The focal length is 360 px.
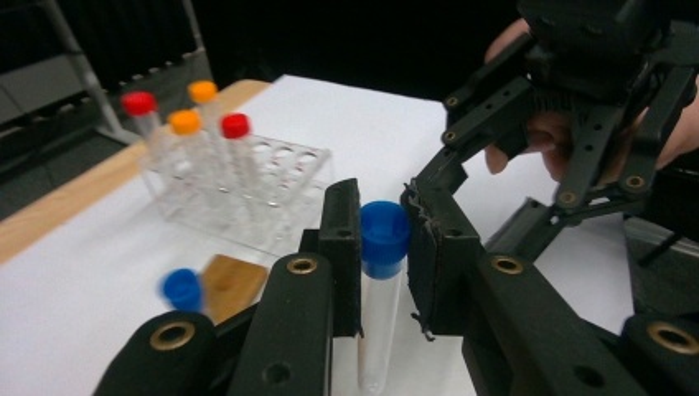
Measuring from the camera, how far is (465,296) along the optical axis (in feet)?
0.25

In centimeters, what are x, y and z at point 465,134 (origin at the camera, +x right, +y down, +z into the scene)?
(6.0, -3.2, 18.3)

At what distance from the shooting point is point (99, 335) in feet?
0.87

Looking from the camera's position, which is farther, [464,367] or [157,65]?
[157,65]

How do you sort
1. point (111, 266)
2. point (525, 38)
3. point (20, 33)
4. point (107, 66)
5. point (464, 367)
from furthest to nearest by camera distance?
1. point (107, 66)
2. point (20, 33)
3. point (111, 266)
4. point (464, 367)
5. point (525, 38)

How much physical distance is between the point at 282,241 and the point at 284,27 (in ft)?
3.79

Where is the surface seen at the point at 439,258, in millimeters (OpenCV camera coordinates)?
(19, 13, 75)

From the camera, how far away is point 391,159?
0.43 meters

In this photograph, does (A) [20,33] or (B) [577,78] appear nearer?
(B) [577,78]

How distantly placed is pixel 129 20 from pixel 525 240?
8.053 ft

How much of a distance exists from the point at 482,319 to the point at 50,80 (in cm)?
185.6

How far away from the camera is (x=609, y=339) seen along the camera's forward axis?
0.06 metres

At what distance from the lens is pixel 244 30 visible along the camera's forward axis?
1371mm

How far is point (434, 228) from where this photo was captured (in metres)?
0.08

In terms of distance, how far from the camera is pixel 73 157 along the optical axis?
154.6 cm

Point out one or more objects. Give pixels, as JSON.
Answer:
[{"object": "blue-capped clear tube", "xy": [379, 279]}]

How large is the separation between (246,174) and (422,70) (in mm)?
787

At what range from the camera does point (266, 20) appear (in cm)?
133.0
